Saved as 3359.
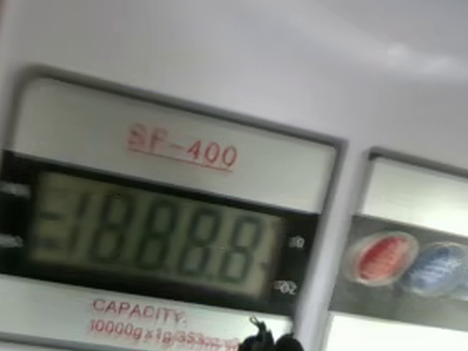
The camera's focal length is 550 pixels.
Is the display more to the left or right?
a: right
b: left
b

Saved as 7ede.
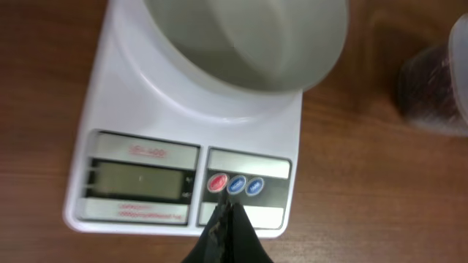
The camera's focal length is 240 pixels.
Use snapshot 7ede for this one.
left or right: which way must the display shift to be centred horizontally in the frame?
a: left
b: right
b

